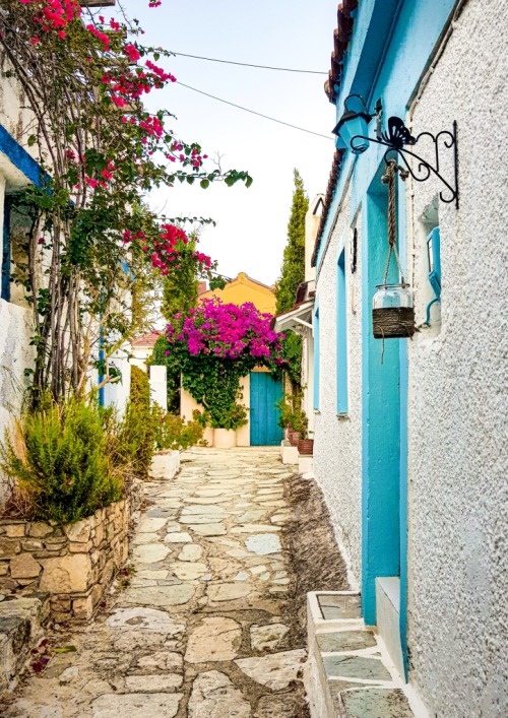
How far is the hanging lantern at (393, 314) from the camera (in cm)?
221.3
